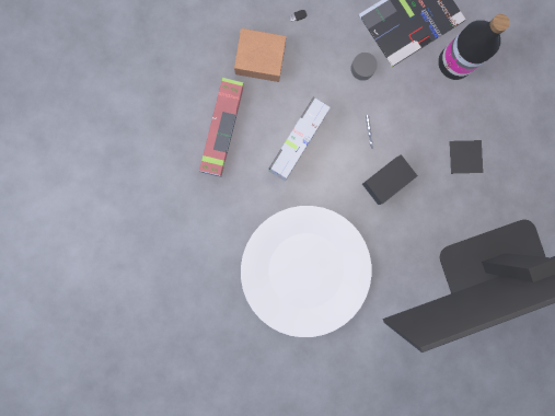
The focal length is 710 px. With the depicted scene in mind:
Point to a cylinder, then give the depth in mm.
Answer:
(363,66), 1447 mm

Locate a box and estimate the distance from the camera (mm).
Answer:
[299, 139], 1390 mm

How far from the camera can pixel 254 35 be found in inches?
56.05

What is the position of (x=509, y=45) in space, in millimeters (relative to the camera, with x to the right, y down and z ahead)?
(502, -353, 1494)

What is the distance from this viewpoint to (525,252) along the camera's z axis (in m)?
1.471

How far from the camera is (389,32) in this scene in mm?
1480

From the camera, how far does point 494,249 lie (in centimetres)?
147.0

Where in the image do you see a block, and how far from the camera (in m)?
(390,180), 1.421 m

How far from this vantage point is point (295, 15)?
4.854ft

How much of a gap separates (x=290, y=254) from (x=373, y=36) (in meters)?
0.489

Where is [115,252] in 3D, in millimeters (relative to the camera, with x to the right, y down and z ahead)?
(-321, 88, 1468)

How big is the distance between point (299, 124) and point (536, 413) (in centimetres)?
78.7

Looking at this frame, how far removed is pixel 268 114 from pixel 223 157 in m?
0.135

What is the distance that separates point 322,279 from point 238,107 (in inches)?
15.43

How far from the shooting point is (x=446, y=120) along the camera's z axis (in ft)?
4.878

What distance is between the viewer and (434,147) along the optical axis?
58.46 inches

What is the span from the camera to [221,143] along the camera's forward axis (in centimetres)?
143.8

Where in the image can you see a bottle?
[472, 47]
